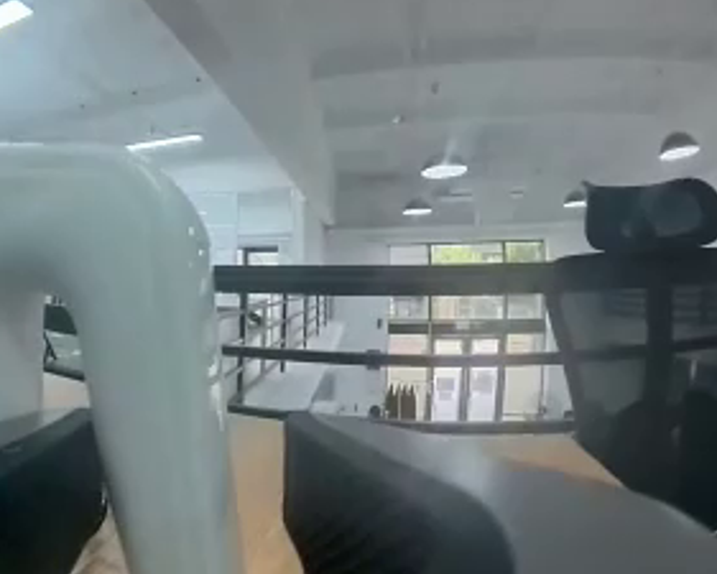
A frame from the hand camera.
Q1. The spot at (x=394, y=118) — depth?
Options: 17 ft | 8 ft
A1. 17 ft

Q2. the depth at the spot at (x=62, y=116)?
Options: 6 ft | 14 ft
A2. 14 ft

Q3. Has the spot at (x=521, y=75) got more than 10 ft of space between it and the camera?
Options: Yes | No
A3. Yes

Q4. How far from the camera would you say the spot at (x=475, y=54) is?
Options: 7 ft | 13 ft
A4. 13 ft

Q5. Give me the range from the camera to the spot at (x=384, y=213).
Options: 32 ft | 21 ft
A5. 21 ft

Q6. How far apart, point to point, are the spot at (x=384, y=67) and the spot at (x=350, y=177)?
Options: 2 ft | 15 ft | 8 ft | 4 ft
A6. 8 ft

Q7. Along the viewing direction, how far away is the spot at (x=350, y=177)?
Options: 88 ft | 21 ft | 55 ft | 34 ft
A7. 21 ft

